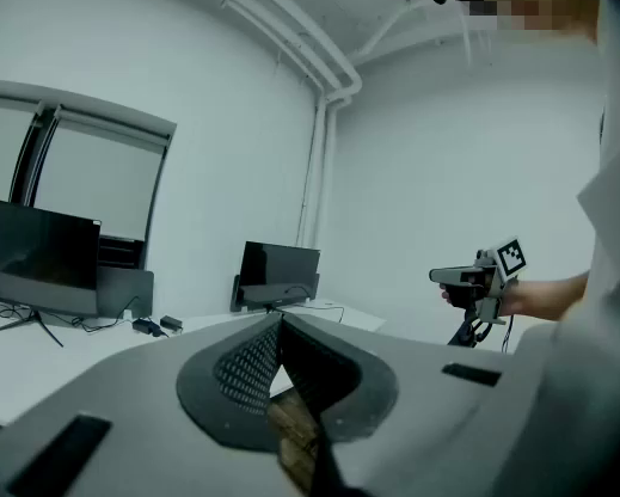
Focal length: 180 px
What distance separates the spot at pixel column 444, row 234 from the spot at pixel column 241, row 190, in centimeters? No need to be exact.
148 centimeters.
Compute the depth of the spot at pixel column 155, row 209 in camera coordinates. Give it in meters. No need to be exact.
0.67 meters.
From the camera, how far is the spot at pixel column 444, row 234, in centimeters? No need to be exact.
121 centimeters.
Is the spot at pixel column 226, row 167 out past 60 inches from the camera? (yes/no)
No.
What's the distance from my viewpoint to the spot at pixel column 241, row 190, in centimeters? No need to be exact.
108 centimeters.
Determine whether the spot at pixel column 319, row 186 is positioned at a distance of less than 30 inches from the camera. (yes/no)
No.
